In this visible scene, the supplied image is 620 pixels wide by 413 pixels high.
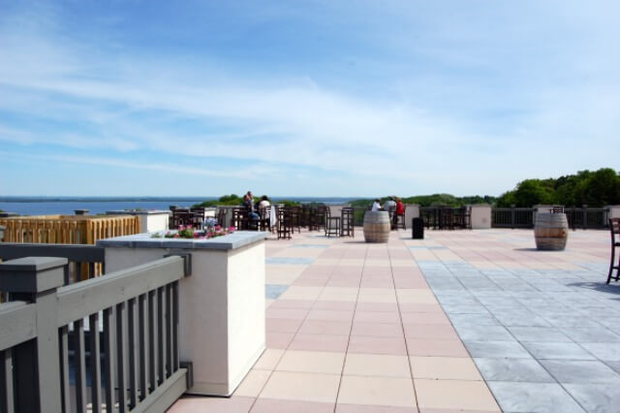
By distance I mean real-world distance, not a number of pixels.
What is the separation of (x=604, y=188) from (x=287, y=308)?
34.1 metres

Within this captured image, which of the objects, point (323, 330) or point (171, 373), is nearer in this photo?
point (171, 373)

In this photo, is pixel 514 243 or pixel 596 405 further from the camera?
pixel 514 243

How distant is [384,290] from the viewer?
7.96m

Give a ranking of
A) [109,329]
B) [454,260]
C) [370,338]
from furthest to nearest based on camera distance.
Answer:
[454,260] > [370,338] > [109,329]

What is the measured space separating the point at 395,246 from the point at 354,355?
426 inches

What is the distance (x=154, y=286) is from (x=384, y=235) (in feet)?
44.3

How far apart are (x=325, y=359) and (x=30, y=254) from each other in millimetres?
2814

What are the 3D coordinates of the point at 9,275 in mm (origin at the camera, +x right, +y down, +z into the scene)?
(-1201, 277, 1930)

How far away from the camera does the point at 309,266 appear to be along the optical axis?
1073 cm

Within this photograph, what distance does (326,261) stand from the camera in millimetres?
11555

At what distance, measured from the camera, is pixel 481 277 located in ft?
30.1

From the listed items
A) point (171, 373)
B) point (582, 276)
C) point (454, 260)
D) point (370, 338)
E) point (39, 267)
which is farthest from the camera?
point (454, 260)

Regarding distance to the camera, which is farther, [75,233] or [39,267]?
[75,233]

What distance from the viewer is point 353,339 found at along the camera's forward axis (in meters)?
5.18

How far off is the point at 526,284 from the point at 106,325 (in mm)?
7651

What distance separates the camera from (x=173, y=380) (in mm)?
3430

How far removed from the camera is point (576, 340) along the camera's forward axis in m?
5.12

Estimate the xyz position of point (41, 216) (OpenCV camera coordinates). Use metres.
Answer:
(-6.32, 0.24, 11.37)

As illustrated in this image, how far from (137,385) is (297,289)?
5066 mm

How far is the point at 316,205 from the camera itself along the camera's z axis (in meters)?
25.5

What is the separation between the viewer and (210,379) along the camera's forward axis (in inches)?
146

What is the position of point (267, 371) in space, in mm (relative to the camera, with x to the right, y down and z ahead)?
(-370, 1450, 4242)
